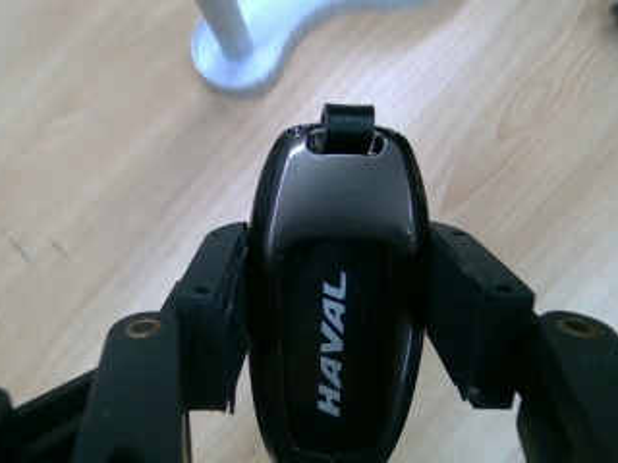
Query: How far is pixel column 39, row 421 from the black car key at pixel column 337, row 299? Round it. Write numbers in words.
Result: six centimetres
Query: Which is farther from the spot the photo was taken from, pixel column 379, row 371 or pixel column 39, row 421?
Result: pixel column 379, row 371
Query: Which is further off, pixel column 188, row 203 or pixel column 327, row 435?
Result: pixel column 188, row 203
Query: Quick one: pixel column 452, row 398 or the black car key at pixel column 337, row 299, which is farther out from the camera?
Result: pixel column 452, row 398
